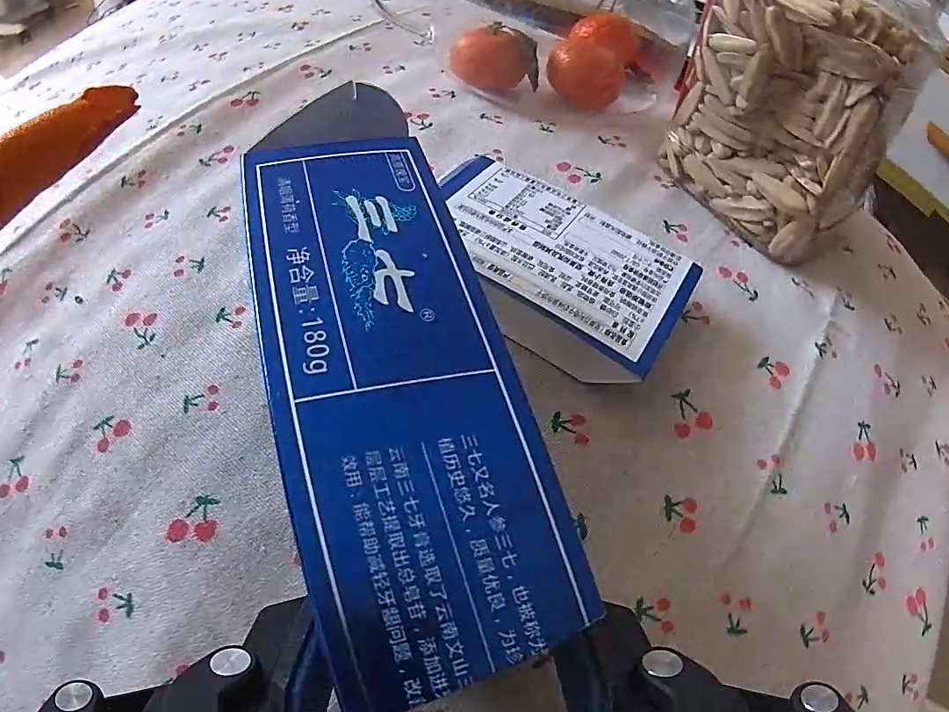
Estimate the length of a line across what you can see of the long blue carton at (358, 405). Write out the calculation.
True size: about 4.1 cm
Edges: (273, 436), (507, 351)
Size in pixels = sqrt((507 - 273)^2 + (436 - 351)^2) = 249 px
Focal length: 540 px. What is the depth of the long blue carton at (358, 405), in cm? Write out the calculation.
Depth = focal length * true size / size in pixels = 540 * 4.1 / 249 = 8.9 cm
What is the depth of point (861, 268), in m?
0.201
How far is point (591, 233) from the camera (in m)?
0.170
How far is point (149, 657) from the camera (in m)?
0.122
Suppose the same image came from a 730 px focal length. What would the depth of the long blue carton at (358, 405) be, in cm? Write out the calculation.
Depth = focal length * true size / size in pixels = 730 * 4.1 / 249 = 12.0 cm
